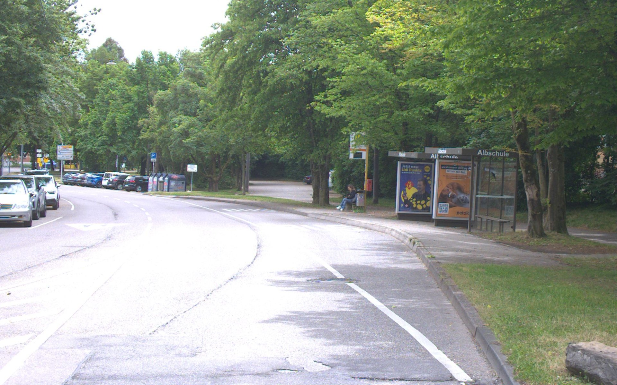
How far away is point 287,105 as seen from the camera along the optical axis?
5411cm

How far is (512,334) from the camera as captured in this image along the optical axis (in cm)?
973

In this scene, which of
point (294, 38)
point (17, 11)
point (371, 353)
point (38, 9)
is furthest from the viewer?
point (294, 38)

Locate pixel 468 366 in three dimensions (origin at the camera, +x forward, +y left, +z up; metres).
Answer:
(9.13, -1.34, -1.46)

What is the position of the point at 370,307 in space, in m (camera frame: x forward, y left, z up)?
(13.26, -0.77, -1.42)

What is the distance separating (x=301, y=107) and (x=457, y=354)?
4556cm

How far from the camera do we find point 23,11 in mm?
37829

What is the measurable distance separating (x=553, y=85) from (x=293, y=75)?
32856mm

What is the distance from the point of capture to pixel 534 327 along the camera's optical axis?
33.1ft

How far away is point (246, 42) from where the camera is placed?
52596 mm

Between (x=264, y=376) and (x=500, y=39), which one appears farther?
(x=500, y=39)

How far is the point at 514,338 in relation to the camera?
31.2ft

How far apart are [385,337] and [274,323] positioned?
145 centimetres

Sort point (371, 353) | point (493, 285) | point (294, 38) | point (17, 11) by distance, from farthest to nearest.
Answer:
point (294, 38), point (17, 11), point (493, 285), point (371, 353)

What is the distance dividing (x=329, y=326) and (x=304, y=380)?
10.1 ft

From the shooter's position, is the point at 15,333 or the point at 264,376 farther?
the point at 15,333

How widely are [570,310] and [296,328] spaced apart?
10.4ft

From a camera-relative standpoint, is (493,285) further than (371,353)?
Yes

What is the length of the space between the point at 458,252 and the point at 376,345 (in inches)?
467

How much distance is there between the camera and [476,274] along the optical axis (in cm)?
1646

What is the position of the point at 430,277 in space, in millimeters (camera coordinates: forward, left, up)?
(17395, -1961, -1397)

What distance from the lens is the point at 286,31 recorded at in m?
52.9

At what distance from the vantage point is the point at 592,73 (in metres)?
18.3
